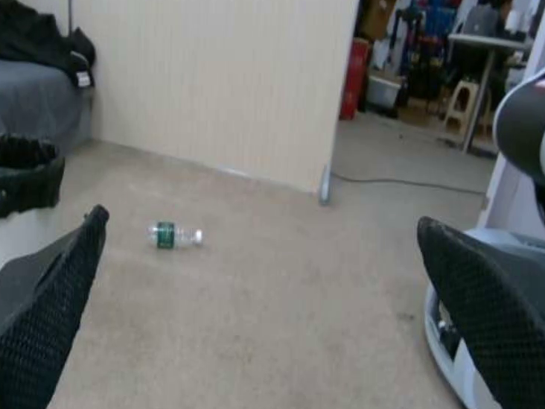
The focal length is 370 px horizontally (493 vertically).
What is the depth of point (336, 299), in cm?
106.5
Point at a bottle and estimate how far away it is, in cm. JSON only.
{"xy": [164, 235], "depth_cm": 112.6}
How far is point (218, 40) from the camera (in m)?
1.669
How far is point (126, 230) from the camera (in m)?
1.193
